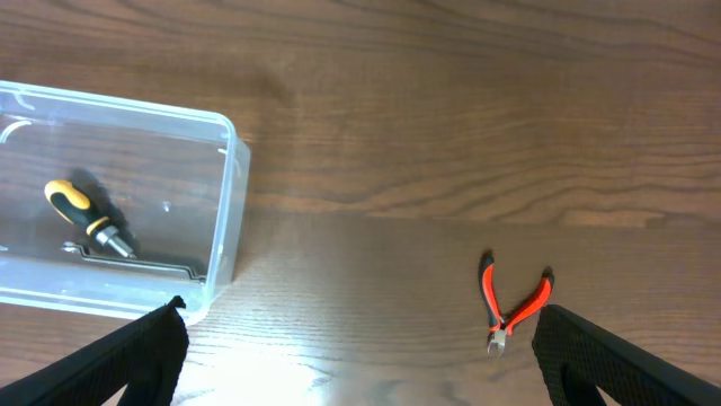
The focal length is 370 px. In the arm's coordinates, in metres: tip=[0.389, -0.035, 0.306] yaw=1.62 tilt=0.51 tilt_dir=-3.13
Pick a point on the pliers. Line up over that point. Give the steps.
Pliers: at (501, 326)
Where the gripper would land: (351, 254)
Error right in the image ≈ 0.168 m
Error up in the image ≈ -0.078 m
Image right, in the arm's axes = (cos(yaw), sin(yaw)) = (cos(1.62), sin(1.62)) = (-0.049, 0.999)
Image up, in the arm's axes = (-sin(yaw), cos(yaw)) = (-0.999, -0.049)
Move = error right × image right + error up × image up = 0.168 × (-0.049, 0.999) + (-0.078) × (-0.999, -0.049) = (0.070, 0.172) m
Goal = tip + move = (0.389, -0.035) + (0.070, 0.172) = (0.459, 0.137) m
Length of the move = √(0.070² + 0.172²) = 0.186 m
Lined up before the move (within 0.02 m)? 0.186 ≥ 0.02, so no
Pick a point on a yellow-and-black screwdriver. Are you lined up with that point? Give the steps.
Yellow-and-black screwdriver: at (76, 208)
Where the gripper would land: (351, 254)
Error right in the image ≈ -0.287 m
Error up in the image ≈ 0.047 m
Image right, in the arm's axes = (cos(yaw), sin(yaw)) = (cos(1.62), sin(1.62)) = (-0.049, 0.999)
Image up, in the arm's axes = (-sin(yaw), cos(yaw)) = (-0.999, -0.049)
Move = error right × image right + error up × image up = -0.287 × (-0.049, 0.999) + 0.047 × (-0.999, -0.049) = (-0.033, -0.289) m
Goal = tip + move = (0.389, -0.035) + (-0.033, -0.289) = (0.356, -0.324) m
Length of the move = √((-0.033)² + (-0.289)²) = 0.291 m
Lined up (within 0.02 m)? 0.291 ≥ 0.02, so no
